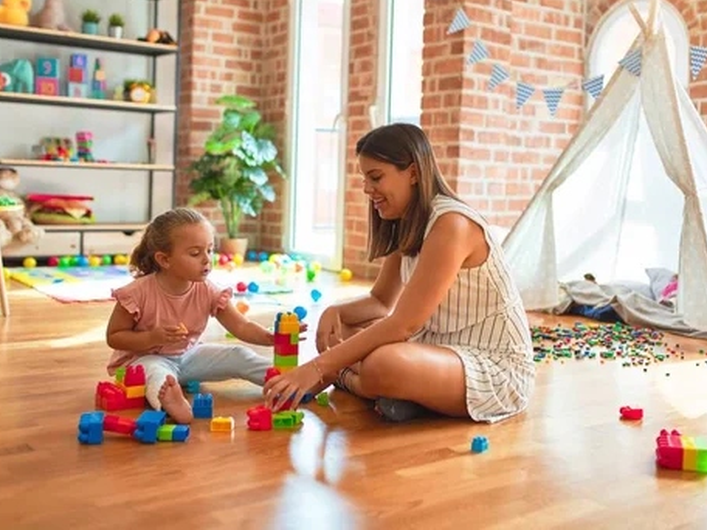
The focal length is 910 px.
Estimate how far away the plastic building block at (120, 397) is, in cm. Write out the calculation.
Edges: (94, 398), (144, 398)
Actual span ≈ 13.1 cm
Span in the image = 144 - 94 = 50 px
Depth = focal length × actual span / span in the image = 910 × 13.1 / 50 = 238.4 cm
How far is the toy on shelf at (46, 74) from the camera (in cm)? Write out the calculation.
Edges: (46, 57), (46, 95)
Actual span ≈ 25.2 cm
Span in the image = 95 - 57 = 38 px
Depth = focal length × actual span / span in the image = 910 × 25.2 / 38 = 603.5 cm
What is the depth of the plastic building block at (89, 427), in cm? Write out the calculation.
Edges: (91, 411), (91, 444)
Actual span ≈ 7.5 cm
Span in the image = 444 - 411 = 33 px
Depth = focal length × actual span / span in the image = 910 × 7.5 / 33 = 206.8 cm
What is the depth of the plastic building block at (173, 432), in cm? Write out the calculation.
Edges: (157, 432), (189, 433)
Actual span ≈ 7.5 cm
Span in the image = √((189 - 157)² + (433 - 432)²) = 32 px
Depth = focal length × actual span / span in the image = 910 × 7.5 / 32 = 213.3 cm
